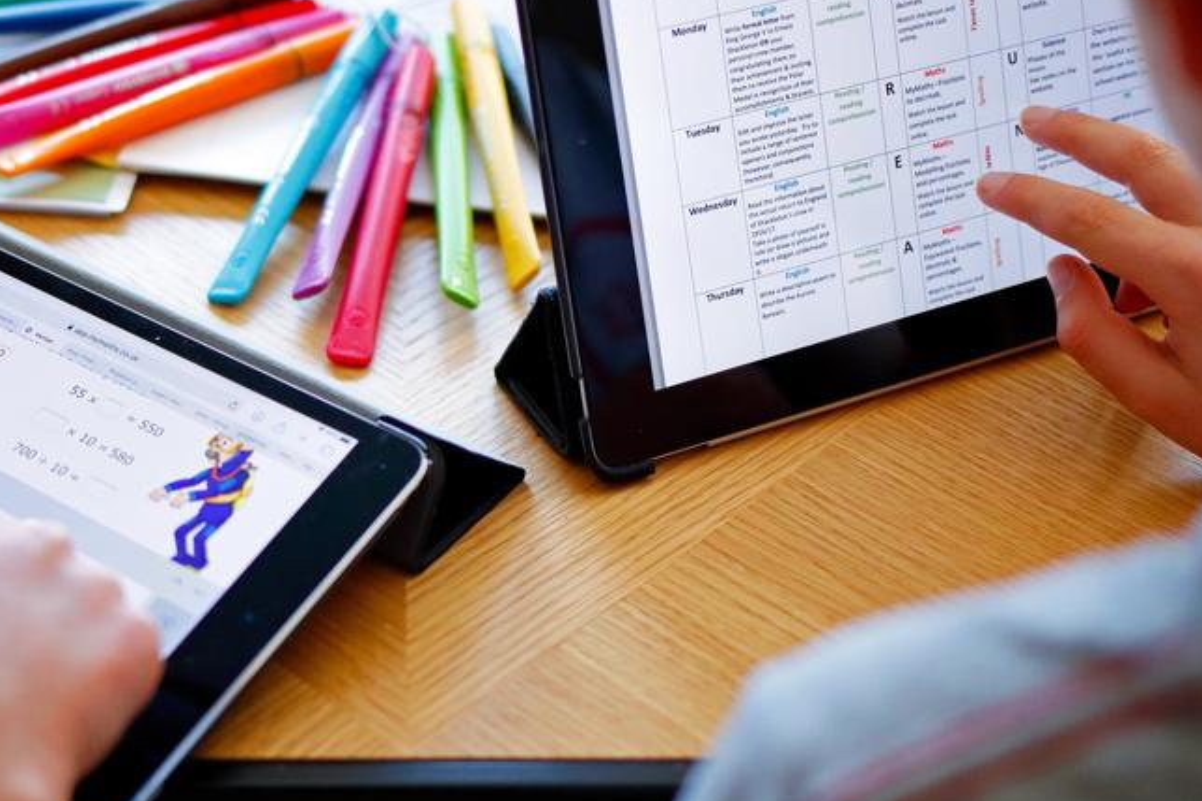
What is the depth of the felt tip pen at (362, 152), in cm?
83.5
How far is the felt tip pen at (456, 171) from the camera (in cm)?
83.5
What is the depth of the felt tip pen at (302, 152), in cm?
84.8
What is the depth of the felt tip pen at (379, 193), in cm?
82.2
